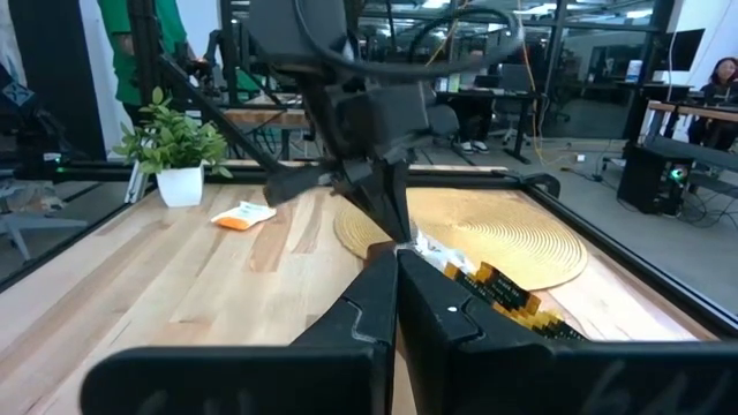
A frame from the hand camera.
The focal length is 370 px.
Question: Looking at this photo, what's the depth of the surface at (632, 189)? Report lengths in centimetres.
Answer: 312.4cm

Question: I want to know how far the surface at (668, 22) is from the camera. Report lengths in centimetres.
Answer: 357.2cm

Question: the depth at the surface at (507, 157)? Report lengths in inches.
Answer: 160.7in

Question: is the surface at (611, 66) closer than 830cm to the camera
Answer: yes

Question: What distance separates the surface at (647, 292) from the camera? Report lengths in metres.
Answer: 0.423m

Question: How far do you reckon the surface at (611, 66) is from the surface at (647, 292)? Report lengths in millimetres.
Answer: 4426mm

